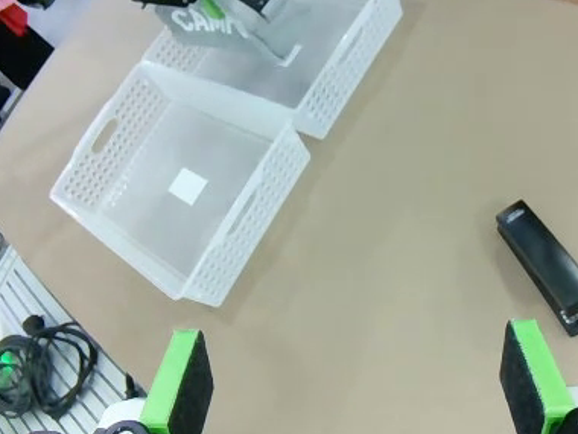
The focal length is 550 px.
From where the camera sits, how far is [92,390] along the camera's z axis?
2.617 feet

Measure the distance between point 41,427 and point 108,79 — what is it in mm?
581

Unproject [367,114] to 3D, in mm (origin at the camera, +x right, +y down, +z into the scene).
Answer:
(84, -111, 590)

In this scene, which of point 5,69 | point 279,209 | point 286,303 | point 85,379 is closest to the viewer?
point 286,303

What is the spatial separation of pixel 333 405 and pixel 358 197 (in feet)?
0.679

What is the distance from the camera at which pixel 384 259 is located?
20.25 inches

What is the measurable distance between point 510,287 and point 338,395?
181 mm

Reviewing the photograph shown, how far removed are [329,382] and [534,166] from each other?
0.906ft

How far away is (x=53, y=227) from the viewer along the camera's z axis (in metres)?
0.771

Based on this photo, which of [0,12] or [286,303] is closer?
[286,303]

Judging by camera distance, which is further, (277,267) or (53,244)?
(53,244)

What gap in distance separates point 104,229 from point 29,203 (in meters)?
0.258

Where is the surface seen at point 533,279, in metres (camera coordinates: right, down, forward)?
(0.196, 0.053, 0.415)

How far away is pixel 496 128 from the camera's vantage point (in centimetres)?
51.2

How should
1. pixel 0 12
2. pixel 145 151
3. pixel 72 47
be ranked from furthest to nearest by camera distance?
pixel 0 12, pixel 72 47, pixel 145 151

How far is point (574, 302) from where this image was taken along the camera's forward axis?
0.363 metres

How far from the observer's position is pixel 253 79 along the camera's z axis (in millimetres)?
695

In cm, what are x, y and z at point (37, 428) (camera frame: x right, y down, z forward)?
(-42.5, 35.4, 81.5)

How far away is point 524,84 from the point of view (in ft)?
1.689

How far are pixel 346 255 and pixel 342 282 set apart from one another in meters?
0.028

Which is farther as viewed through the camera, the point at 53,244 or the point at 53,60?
the point at 53,60

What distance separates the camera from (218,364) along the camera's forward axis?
55.3 centimetres

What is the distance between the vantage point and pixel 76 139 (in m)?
0.832
